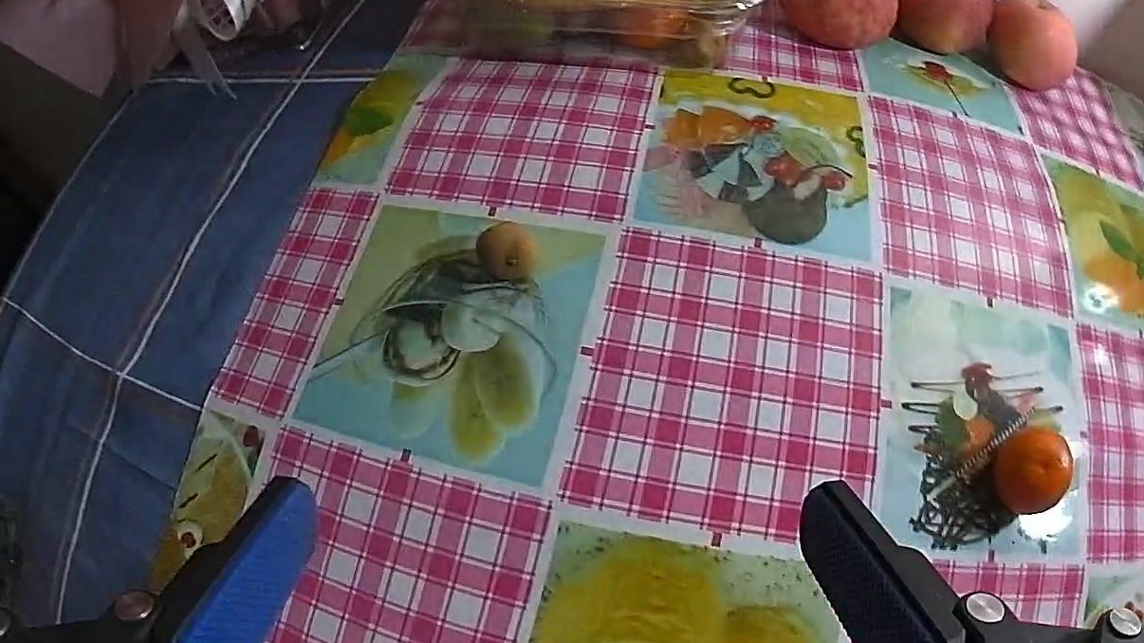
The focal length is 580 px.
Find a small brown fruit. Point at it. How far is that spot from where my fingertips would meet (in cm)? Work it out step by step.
Where the fingertips would meet: at (552, 461), depth ~ 13.1 cm
Small brown fruit: at (508, 248), depth ~ 23.8 cm
Forward = object depth - fingertip depth = 23.8 - 13.1 = 10.7 cm
Right of the fingertips ~ -1.8 cm
Down from the fingertips ~ -6.0 cm
Distance = sqrt(forward**2 + right**2 + down**2) = sqrt(10.7**2 + (-1.8)**2 + (-6.0)**2) = 12.4 cm
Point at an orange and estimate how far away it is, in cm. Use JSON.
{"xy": [1030, 466], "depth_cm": 16.3}
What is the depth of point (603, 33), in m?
0.301
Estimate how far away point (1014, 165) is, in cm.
25.4
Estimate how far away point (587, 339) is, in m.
0.237
